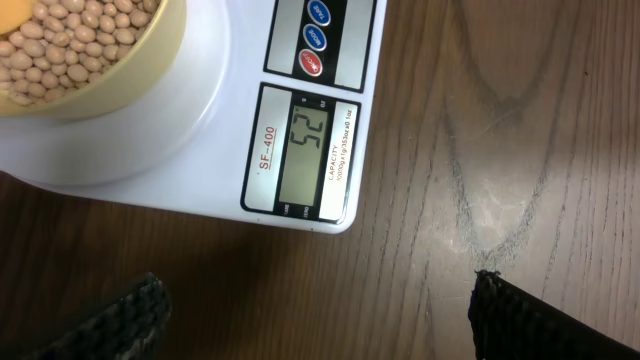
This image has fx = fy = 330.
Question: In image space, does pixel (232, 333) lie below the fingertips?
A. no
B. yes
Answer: B

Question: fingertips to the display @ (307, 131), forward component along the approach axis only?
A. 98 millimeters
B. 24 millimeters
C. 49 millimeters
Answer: A

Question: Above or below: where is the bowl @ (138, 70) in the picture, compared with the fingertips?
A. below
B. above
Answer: B

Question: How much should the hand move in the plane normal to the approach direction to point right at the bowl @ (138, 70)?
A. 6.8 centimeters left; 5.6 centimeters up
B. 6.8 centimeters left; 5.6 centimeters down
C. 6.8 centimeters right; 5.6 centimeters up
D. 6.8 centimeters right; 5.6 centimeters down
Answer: A

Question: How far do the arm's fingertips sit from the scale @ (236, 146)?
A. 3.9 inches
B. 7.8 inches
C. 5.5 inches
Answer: A

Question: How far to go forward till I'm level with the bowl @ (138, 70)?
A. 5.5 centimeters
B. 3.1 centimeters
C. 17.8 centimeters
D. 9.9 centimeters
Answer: A

